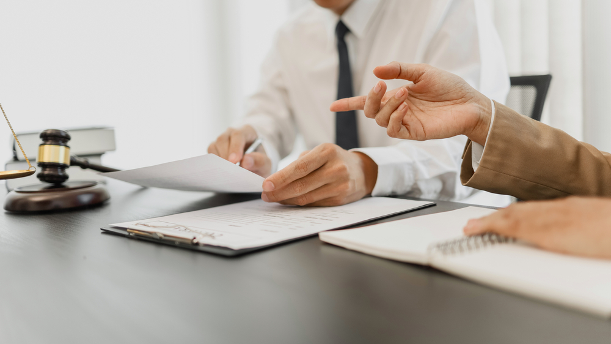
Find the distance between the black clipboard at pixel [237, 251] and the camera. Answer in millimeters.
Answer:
453 mm
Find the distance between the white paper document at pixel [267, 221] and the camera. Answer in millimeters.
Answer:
561 mm
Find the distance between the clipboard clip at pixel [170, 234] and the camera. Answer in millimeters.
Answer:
500 mm
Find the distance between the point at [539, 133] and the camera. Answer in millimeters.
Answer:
604 mm
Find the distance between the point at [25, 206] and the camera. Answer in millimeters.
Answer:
696 mm
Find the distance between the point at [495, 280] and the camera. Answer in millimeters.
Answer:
355 mm
